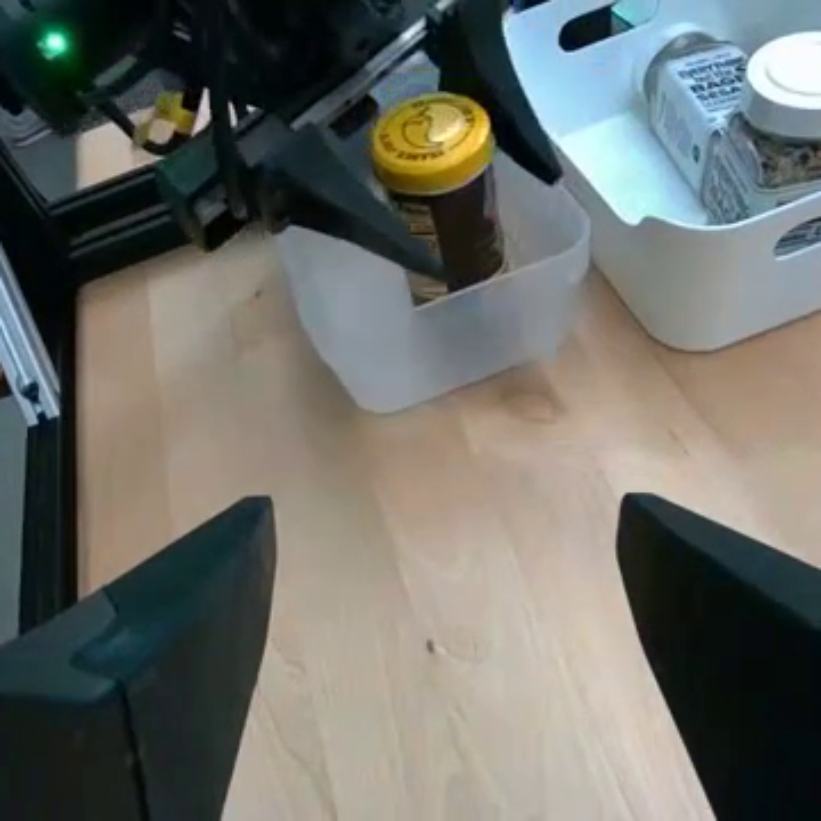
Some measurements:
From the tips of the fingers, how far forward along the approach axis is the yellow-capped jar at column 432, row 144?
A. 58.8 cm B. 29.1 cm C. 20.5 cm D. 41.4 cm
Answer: C
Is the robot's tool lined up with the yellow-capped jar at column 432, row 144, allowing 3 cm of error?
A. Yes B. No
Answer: B
